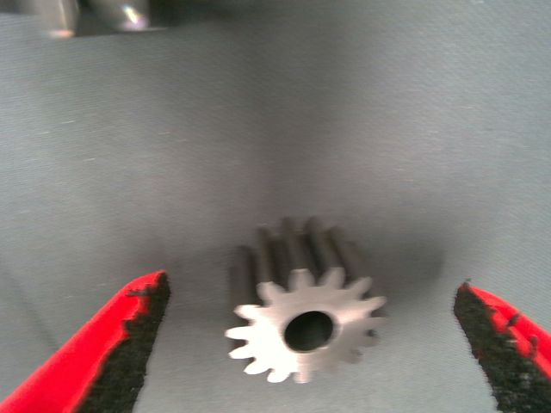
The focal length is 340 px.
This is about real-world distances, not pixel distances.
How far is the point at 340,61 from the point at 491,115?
0.157ft

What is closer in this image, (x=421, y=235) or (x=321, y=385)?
(x=421, y=235)

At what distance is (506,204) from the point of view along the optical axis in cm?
11.0

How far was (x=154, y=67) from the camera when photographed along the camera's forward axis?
7.6cm

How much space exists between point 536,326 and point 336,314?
4.4 centimetres

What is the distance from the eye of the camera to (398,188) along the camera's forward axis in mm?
101

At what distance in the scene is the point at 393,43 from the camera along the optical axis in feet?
0.267

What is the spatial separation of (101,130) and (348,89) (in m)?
0.062

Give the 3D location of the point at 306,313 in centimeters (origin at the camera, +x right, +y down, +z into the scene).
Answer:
(0.8, 3.0, 9.8)

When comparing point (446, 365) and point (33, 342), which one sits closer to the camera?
point (33, 342)

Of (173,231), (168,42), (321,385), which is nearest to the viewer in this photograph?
(168,42)

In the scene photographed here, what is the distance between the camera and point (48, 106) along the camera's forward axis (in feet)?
0.250

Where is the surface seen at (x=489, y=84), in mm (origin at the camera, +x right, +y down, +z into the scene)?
(56, -34, 90)

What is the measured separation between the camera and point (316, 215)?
0.101 m

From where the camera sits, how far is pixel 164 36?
0.073 metres

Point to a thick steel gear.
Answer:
(303, 330)

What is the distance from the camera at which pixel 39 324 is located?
105 mm

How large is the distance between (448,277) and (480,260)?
13 millimetres
